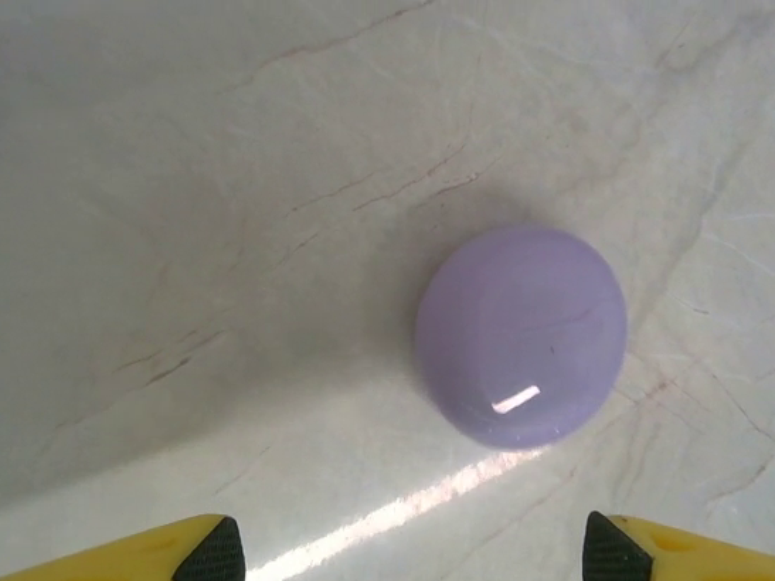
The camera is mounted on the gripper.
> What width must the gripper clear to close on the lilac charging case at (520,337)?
about 5.4 centimeters
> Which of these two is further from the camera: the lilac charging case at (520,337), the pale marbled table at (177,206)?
the lilac charging case
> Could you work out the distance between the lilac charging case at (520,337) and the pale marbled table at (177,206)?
about 7.8 centimeters
